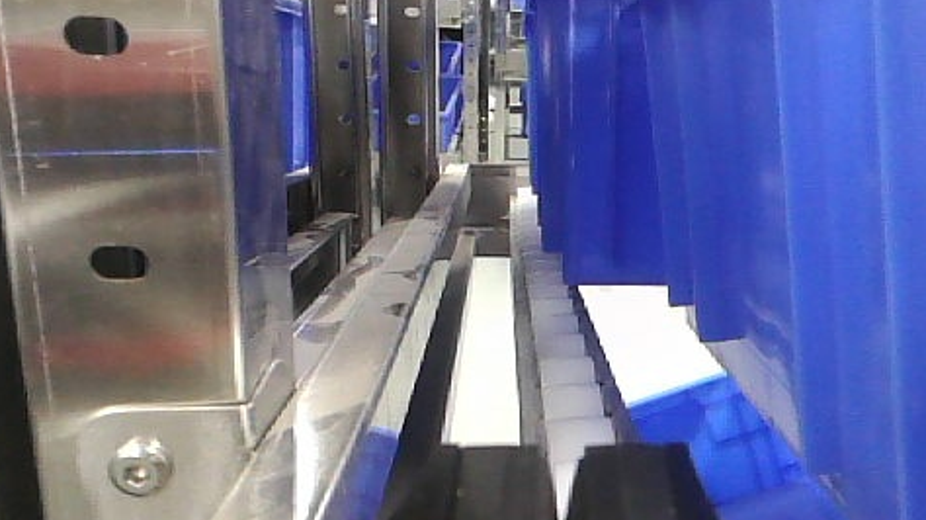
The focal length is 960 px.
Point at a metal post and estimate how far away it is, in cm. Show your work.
Pixel: (419, 128)
Opposite edges: (379, 9), (435, 9)
Size in pixels = 435 − 379 = 56 px
Real size ≈ 5.2 cm
Depth = focal length × real size / size in pixels = 960 × 5.2 / 56 = 89.1 cm
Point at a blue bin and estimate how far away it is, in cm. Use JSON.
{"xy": [592, 122], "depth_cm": 51.2}
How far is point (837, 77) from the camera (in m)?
0.22
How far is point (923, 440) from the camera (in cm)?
20.0
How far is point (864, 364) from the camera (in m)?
0.23
